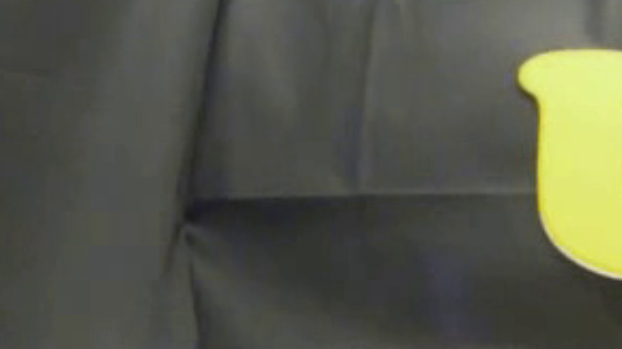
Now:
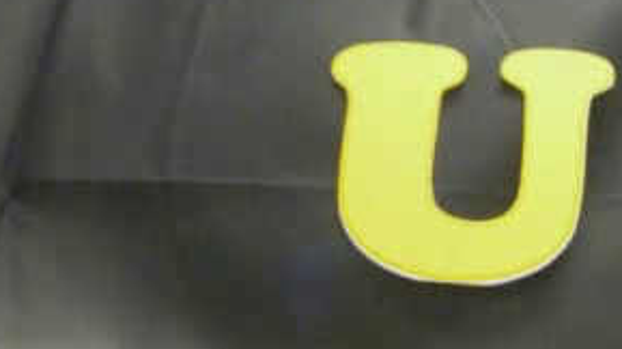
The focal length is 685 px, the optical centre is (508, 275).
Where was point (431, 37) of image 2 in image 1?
[613, 44]
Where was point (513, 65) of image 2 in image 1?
out of view
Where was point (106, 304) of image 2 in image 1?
[301, 318]
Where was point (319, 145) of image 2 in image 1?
[515, 152]
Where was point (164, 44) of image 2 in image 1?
[336, 59]
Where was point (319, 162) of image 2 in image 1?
[517, 169]
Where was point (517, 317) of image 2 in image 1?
out of view
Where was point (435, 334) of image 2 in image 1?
out of view
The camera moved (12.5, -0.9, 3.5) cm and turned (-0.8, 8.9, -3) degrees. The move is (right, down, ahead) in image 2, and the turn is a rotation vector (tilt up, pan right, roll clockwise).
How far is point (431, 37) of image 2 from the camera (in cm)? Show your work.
Match in image 1: (613, 44)
Lens distortion: too large to triangulate
Depth ≈ 85.2 cm
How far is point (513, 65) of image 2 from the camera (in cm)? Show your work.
Match in image 1: out of view, so can't triangulate
Depth ≈ 83.6 cm
